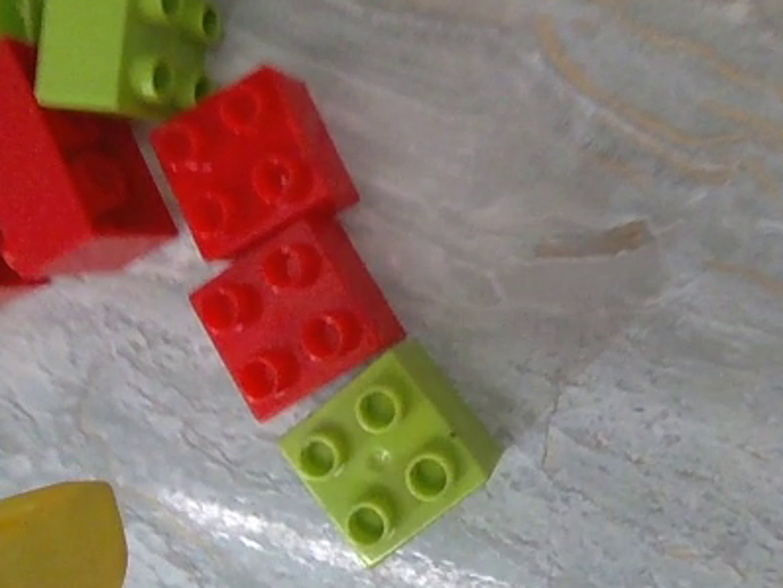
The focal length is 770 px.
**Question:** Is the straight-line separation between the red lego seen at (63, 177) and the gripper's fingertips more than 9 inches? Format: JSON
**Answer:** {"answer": false}

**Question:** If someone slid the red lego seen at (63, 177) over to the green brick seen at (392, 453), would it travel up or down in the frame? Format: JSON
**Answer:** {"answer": "down"}

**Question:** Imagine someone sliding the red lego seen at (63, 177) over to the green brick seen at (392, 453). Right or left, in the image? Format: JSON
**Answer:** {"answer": "right"}

